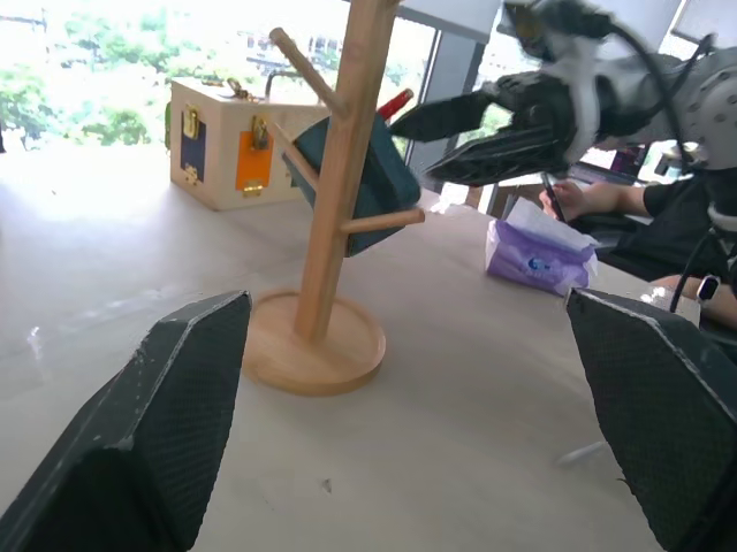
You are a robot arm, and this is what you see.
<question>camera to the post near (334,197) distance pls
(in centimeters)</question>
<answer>Depth: 27.0 cm.</answer>
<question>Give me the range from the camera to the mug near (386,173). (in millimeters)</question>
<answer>It's roughly 292 mm from the lens.</answer>
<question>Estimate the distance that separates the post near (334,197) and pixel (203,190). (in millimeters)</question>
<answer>292 mm or so.</answer>
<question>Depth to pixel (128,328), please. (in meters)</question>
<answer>Somewhere near 0.317 m.</answer>
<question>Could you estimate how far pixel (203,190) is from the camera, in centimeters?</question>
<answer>Depth: 50.6 cm.</answer>
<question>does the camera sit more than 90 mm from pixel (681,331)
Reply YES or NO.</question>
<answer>NO</answer>
